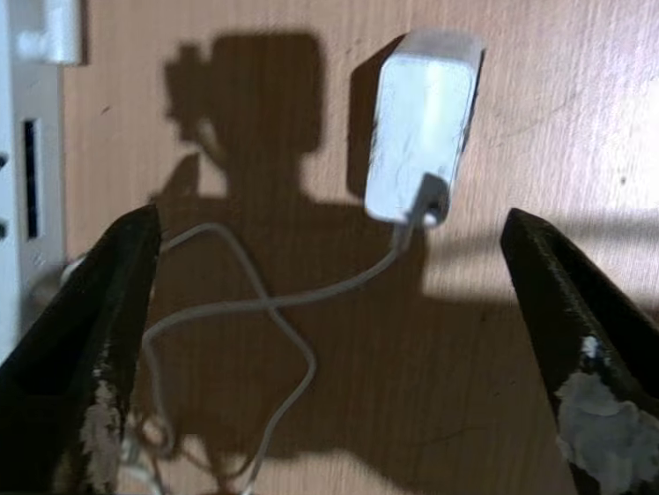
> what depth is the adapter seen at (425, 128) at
The camera is separated from the adapter seen at (425, 128) by 6.9 in.
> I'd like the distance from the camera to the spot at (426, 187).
From the viewpoint of this photo, the spot at (426, 187) is 7.3 in away.
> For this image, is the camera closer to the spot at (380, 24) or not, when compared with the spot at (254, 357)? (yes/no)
Yes.
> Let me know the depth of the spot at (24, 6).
Seen from the camera, the spot at (24, 6) lies at a depth of 9.1 in.
